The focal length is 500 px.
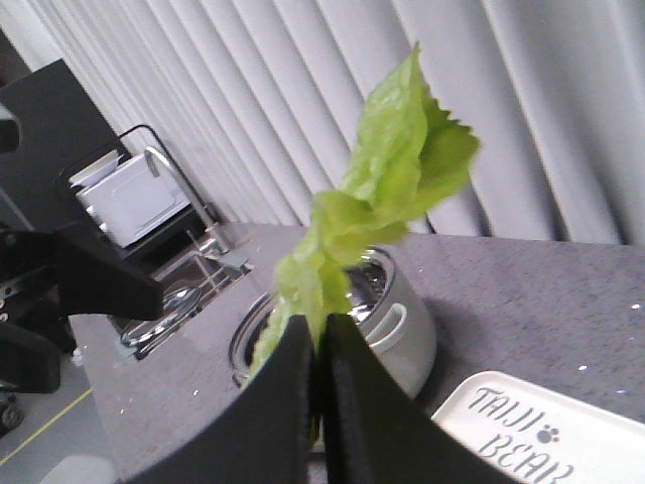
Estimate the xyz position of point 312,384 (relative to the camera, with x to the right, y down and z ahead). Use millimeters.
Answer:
(-2, 29, 92)

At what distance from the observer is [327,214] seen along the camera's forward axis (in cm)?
11.8

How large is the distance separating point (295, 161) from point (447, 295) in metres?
0.57

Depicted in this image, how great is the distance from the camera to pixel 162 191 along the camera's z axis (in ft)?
5.95

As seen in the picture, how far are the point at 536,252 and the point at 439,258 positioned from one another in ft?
0.56

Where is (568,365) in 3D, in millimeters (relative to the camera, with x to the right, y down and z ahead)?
(259, 145, 528)

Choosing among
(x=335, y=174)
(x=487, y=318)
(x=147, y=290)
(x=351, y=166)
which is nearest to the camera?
(x=351, y=166)

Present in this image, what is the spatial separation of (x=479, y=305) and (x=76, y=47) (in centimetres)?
171.1

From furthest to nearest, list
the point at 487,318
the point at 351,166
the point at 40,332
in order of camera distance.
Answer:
the point at 487,318
the point at 40,332
the point at 351,166

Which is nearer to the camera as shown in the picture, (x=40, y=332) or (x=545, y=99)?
(x=40, y=332)

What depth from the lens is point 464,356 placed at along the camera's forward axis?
619 millimetres

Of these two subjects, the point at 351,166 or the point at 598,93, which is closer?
the point at 351,166

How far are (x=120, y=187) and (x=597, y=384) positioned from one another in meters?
1.64

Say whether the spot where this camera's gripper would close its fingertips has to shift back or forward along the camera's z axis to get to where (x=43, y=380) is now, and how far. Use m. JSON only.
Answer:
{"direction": "forward", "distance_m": 0.093}

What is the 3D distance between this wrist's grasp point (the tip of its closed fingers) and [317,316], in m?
0.01

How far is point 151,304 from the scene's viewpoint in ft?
0.90

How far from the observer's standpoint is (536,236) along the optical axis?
737 mm

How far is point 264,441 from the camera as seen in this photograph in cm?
6.7

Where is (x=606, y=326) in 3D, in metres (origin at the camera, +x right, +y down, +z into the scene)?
(0.310, 0.108, 0.550)

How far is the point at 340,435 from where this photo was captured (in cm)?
7.5

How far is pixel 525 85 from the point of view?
591 mm

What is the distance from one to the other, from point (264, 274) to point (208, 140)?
1.614 ft

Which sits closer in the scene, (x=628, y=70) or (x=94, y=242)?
(x=94, y=242)

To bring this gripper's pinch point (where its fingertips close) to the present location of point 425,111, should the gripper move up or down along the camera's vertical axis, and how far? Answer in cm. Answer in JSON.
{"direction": "up", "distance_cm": 5.8}

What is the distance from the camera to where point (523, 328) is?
2.003 ft

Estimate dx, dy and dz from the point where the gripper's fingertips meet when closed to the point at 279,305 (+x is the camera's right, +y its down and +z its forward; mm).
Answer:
(-11, -9, 12)

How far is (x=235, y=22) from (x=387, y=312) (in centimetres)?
74.7
